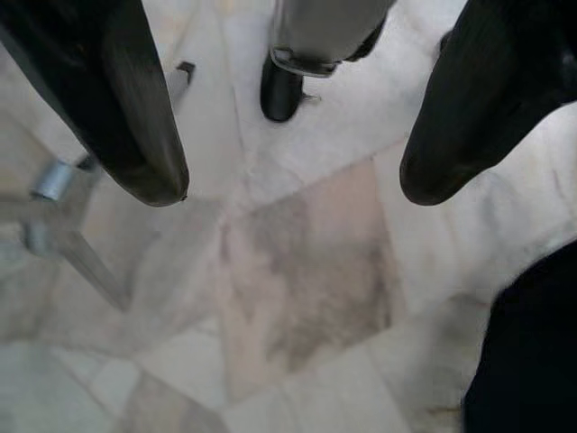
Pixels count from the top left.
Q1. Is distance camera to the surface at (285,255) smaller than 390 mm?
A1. no

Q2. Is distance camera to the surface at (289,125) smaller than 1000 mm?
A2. yes

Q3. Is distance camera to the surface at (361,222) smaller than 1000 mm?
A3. yes

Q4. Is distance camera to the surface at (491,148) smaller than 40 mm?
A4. no

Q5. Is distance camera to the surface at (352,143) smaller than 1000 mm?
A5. yes

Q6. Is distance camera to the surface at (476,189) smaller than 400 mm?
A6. no

